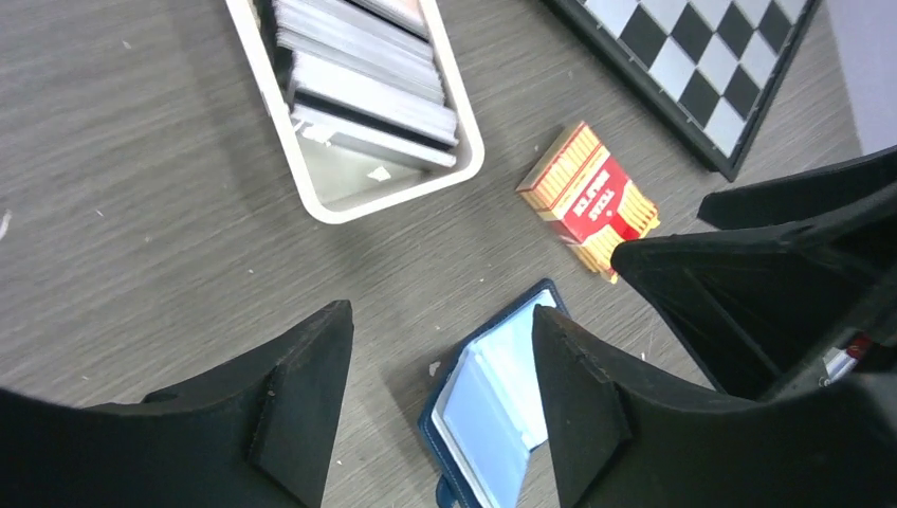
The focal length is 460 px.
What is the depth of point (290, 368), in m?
0.09
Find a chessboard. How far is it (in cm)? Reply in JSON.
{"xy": [699, 53], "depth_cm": 35.9}
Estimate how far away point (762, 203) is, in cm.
20.7
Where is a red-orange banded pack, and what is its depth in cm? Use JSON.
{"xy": [578, 189], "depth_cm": 32.1}
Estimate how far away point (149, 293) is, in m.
0.24
